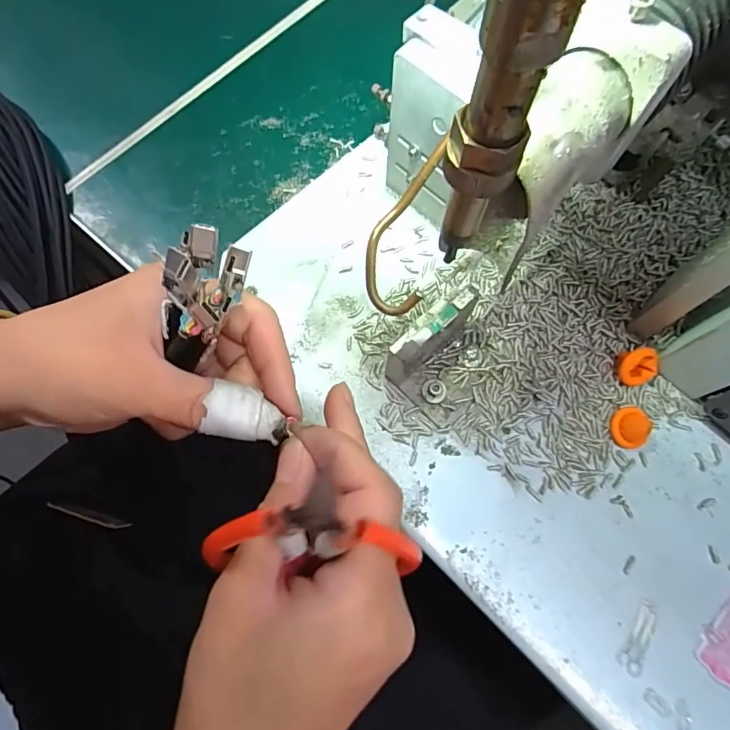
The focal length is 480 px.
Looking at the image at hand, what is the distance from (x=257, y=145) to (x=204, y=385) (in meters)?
0.21

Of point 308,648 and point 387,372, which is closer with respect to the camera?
point 308,648

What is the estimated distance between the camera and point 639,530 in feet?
0.73

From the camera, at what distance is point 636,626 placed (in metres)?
0.21

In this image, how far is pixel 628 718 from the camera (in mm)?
198

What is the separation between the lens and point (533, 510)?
226mm

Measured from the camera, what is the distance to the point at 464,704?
0.40 meters

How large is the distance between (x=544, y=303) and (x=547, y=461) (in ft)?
0.28

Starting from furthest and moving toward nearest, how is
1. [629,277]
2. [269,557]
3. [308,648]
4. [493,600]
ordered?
[629,277] → [493,600] → [269,557] → [308,648]

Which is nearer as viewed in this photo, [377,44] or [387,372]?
[387,372]

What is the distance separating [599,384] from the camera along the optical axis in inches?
9.63

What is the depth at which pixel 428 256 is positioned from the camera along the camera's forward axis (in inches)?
10.65

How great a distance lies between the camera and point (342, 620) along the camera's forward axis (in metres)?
0.13

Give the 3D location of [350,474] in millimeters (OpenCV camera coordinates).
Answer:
(-5, 35, 154)

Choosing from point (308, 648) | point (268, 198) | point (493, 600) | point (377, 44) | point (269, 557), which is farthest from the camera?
point (377, 44)

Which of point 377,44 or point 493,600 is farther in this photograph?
point 377,44

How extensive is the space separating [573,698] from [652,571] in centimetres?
6.5

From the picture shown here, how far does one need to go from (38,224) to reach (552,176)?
30.0cm

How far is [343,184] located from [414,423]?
5.83 inches

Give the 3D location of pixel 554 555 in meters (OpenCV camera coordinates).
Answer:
(0.087, 0.088, 0.220)

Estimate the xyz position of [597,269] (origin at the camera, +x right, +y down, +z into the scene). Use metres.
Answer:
(0.130, -0.053, 0.266)

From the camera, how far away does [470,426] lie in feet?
0.78

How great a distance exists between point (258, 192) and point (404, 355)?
16.2cm
